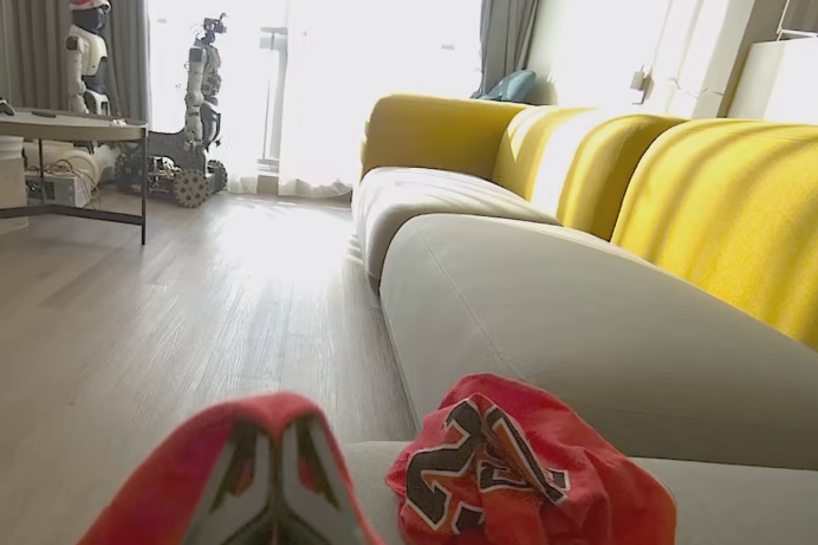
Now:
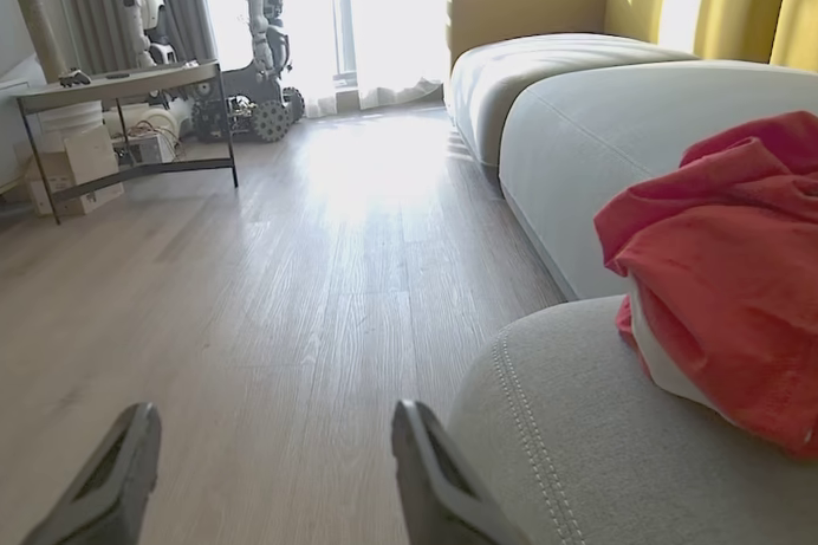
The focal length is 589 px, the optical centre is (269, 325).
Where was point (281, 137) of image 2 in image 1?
[198, 205]
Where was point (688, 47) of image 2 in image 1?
[552, 211]
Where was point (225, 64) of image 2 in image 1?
[155, 126]
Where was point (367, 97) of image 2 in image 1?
[285, 185]
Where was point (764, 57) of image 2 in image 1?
[607, 234]
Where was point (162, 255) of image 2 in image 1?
[49, 301]
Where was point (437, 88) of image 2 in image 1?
[349, 192]
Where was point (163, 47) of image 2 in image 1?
[98, 96]
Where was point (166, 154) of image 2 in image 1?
[80, 197]
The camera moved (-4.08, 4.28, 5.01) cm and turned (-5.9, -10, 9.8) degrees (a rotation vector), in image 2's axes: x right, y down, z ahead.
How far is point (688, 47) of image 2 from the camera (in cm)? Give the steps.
Same point in image 1: (552, 211)
Lens distortion: too large to triangulate
Depth ≈ 167.0 cm
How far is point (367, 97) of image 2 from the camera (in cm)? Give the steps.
Same point in image 1: (285, 185)
Lens distortion: small
With the camera's turn undone = (285, 185) rotated by (5.9, 10, -9.8) degrees = (360, 106)
Shift in y = 106 − 97 = 9 px, too small to triangulate
Depth ≈ 368.8 cm
